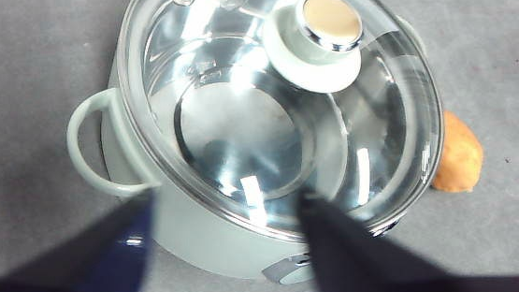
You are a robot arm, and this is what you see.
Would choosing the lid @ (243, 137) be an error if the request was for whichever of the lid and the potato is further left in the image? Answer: no
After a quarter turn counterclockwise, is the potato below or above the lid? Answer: above
